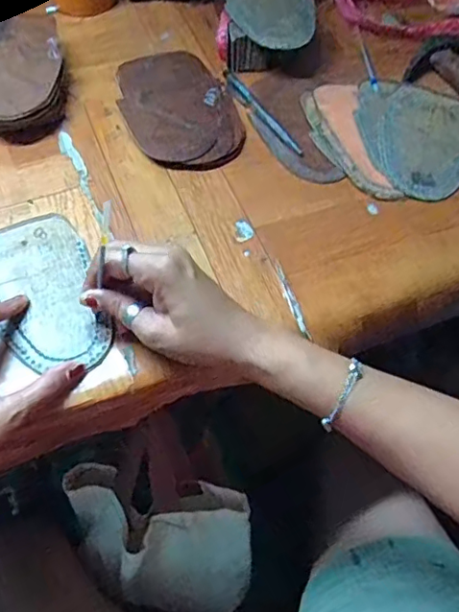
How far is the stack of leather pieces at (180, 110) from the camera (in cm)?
55.1
